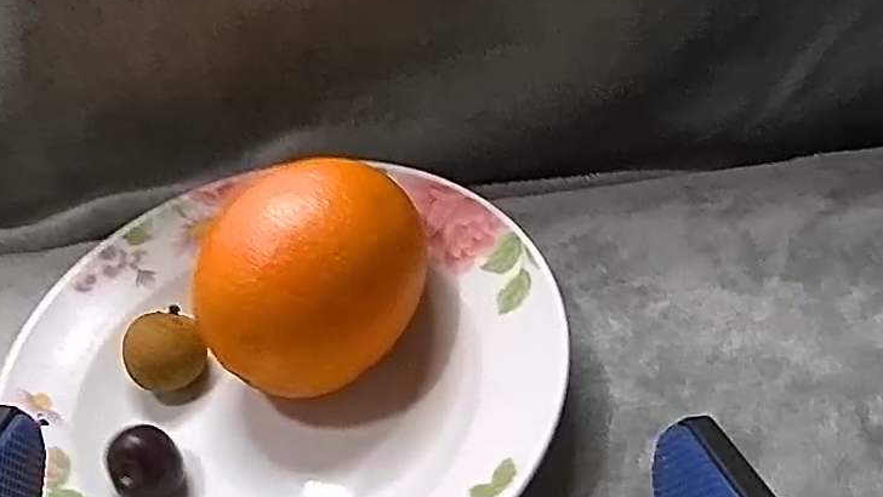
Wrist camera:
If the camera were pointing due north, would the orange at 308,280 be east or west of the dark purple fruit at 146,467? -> East.
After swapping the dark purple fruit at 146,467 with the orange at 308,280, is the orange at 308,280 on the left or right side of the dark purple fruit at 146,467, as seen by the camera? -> Left.
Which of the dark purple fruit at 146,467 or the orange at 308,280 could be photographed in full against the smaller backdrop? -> The dark purple fruit.
